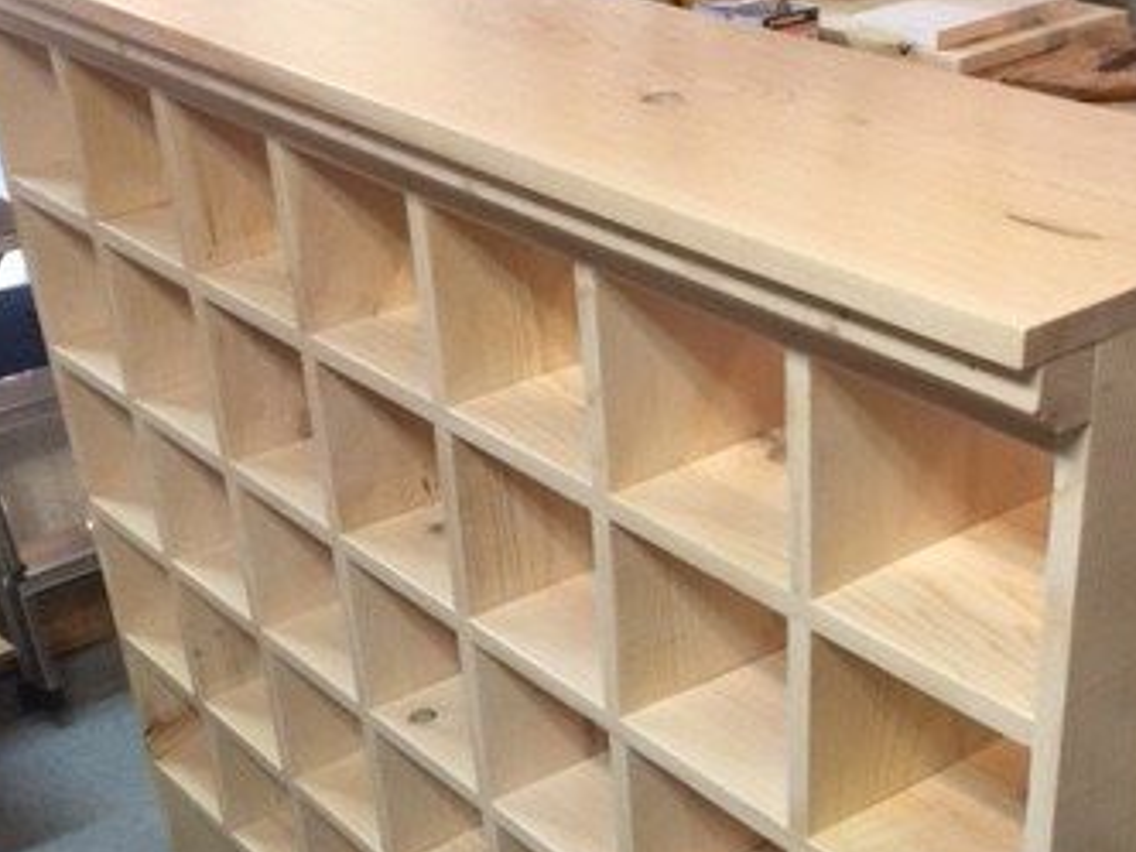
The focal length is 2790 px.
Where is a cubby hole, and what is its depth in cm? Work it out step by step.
Position in the image: (932, 542)
Endpoints: (853, 374), (1021, 740)
Apparent size = √((1021 - 853)² + (740 - 374)²) = 403 px
True size ≈ 20.4 cm
Depth = focal length × true size / apparent size = 2790 × 20.4 / 403 = 141.2 cm
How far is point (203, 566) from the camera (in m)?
2.050
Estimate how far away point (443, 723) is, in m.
1.861
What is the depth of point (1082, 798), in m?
1.335
